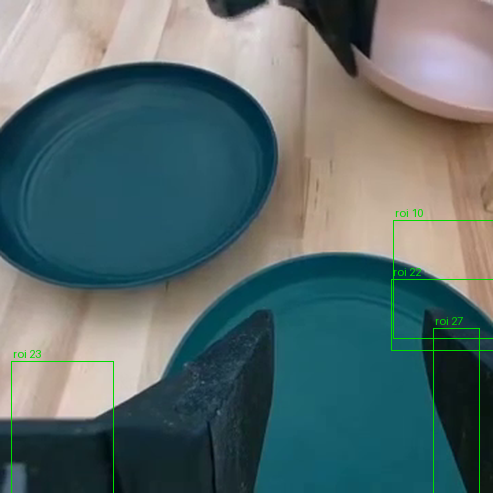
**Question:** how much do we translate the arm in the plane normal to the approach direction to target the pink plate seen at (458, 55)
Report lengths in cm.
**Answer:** Right: 12.6 centimetres, up: 8.1 centimetres.

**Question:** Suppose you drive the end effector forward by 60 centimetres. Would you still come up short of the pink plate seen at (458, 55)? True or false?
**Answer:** False.

